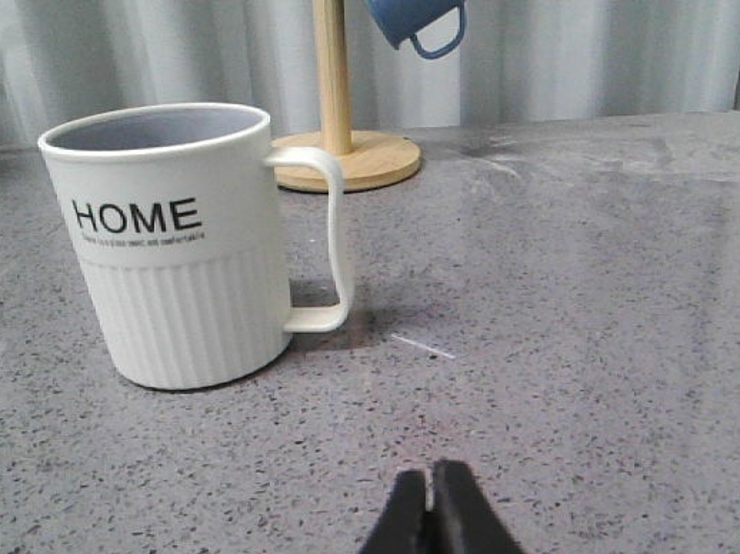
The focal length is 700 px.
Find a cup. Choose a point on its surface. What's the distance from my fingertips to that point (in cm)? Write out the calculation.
Where the fingertips would meet: pixel (435, 517), depth ≈ 11.7 cm
Cup: pixel (183, 244), depth ≈ 24.4 cm
Ahead = object depth - fingertip depth = 24.4 - 11.7 = 12.7 cm
Right of the fingertips ≈ -8.7 cm
Down from the fingertips ≈ -6.1 cm
Distance = √(ahead² + right² + down²) = √(12.7² + (-8.7)² + (-6.1)²) = 16.6 cm
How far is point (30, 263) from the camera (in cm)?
39.9
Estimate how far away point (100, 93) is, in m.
0.64
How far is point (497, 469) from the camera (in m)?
0.23
